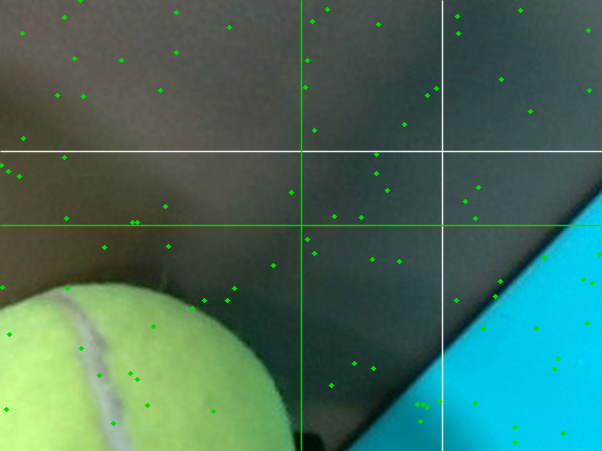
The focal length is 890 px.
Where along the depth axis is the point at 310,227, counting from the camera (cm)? Approximately 16.4 cm
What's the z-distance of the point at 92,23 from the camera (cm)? Approximately 12.5 cm
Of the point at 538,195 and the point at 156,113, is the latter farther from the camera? No
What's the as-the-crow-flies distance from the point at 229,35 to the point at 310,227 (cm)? Approximately 4.3 cm
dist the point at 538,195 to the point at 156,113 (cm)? Approximately 7.8 cm
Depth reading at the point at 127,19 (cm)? Approximately 12.7 cm
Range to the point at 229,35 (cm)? Approximately 13.4 cm
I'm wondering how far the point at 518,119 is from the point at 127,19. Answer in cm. Approximately 7.4 cm
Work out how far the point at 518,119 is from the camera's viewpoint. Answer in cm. Approximately 16.3 cm
